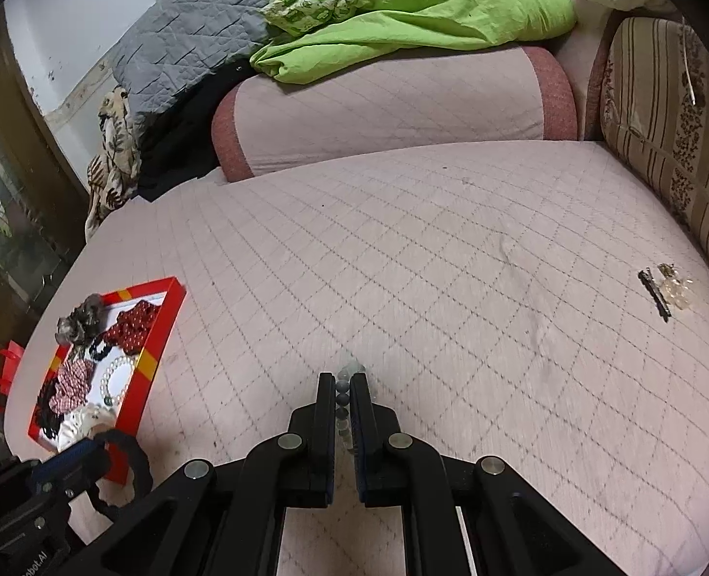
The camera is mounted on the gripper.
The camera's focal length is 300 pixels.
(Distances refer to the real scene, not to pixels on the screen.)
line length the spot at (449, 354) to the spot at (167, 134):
827 mm
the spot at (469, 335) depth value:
235 mm
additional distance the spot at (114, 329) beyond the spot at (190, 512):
234 mm
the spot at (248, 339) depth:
284 mm
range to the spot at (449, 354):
227 mm
